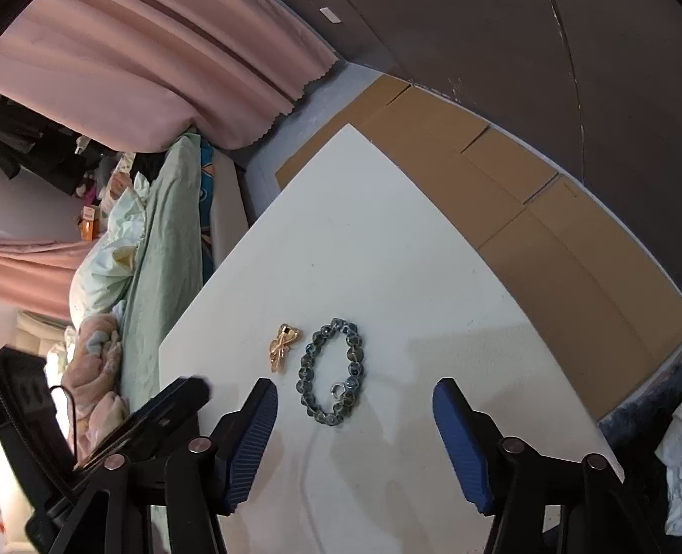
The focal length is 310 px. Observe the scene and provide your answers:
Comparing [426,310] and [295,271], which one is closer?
[426,310]

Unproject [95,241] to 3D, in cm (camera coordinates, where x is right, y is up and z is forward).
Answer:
(-156.6, 26.9, 150.3)

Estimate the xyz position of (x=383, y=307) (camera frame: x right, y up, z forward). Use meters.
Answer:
(0.027, -0.019, 0.199)

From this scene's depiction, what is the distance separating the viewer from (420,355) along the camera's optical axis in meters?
0.17

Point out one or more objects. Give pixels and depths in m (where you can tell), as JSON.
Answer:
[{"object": "bracelet", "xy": [331, 370]}, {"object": "brooch", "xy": [284, 347], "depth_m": 0.245}]

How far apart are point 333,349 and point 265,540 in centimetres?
18.1

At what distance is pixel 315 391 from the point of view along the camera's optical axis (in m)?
0.21

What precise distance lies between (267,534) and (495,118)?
941 mm

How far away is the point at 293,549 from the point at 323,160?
358mm

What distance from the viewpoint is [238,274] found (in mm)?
340

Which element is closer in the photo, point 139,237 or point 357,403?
point 357,403

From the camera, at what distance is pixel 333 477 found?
0.570ft

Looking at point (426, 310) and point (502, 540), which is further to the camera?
point (426, 310)

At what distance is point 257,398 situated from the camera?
10.1cm

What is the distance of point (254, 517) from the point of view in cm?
20.0

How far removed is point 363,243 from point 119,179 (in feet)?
6.16

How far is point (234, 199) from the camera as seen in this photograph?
46.90 inches

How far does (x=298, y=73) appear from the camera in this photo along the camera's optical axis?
1355 mm
